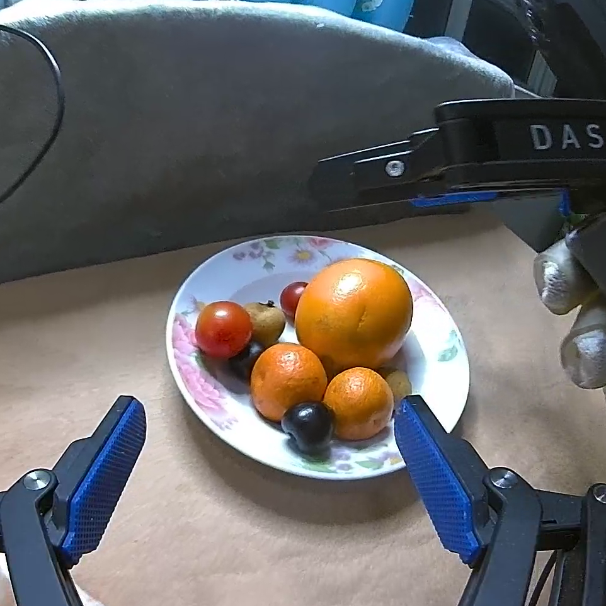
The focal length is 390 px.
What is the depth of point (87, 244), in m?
0.261
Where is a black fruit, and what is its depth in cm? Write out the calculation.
Location: (307, 423)
Opposite edges: (281, 428), (333, 428)
Span in pixels = 333 - 281 = 52 px
True span ≈ 2.3 cm
Distance from the camera = focal length · true span / span in pixels = 390 · 2.3 / 52 = 17.2 cm
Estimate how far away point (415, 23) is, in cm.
98.3
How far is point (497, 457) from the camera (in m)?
0.190
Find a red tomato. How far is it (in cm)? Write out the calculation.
Location: (223, 331)
Opposite edges: (195, 330), (252, 330)
Span in pixels = 252 - 195 = 57 px
True span ≈ 2.9 cm
Distance from the camera = focal length · true span / span in pixels = 390 · 2.9 / 57 = 19.8 cm
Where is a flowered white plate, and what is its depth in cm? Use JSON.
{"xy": [247, 272], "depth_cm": 26.0}
